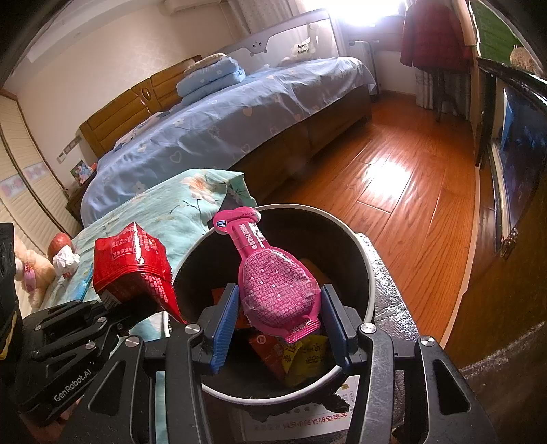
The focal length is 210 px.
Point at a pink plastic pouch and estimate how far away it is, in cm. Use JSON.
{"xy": [280, 295], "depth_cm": 11.0}
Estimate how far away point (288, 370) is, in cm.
20.4
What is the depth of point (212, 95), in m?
1.212
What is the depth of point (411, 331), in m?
0.305
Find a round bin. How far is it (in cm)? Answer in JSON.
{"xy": [310, 233], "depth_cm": 23.8}
